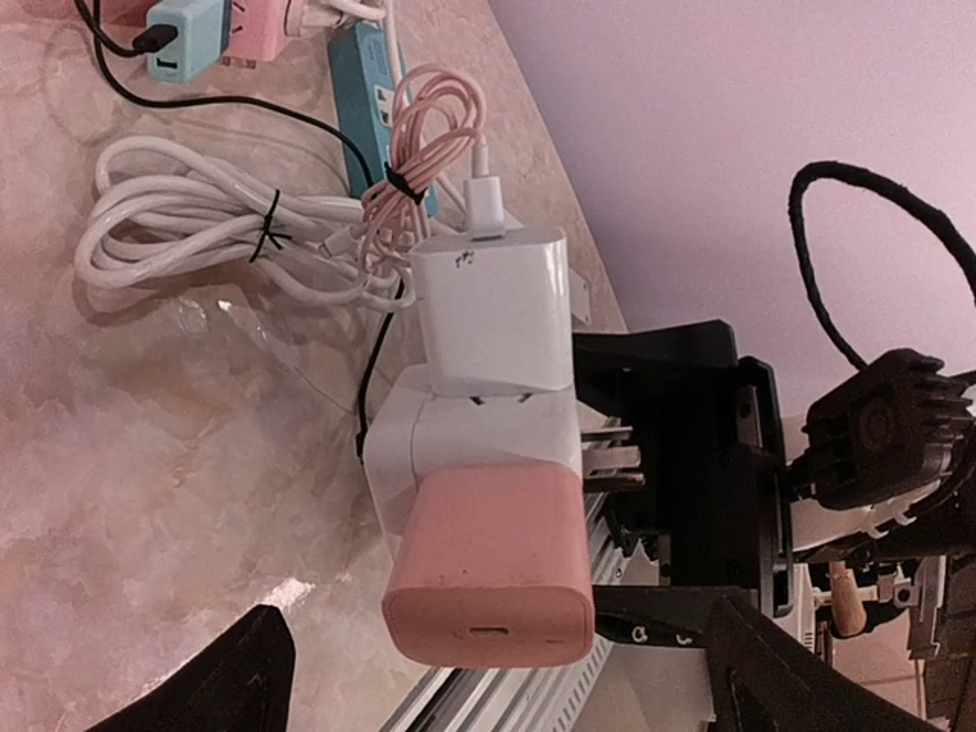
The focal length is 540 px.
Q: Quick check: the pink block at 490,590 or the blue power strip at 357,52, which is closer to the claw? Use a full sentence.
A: Between the blue power strip at 357,52 and the pink block at 490,590, the end-of-arm tool is nearest to the pink block.
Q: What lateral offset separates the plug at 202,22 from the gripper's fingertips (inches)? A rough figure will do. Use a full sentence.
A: The left-right offset of the plug at 202,22 with respect to the end effector is 5 in left.
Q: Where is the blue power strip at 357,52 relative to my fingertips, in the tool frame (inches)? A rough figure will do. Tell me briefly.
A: Move 4 in left, 6 in up and 13 in forward.
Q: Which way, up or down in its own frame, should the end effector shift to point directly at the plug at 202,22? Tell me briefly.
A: The gripper should go up.
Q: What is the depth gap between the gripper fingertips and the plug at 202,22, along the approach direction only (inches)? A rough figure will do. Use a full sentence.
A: Depth-wise, along the approach, the plug at 202,22 lies in front of the fingers by 7 in.
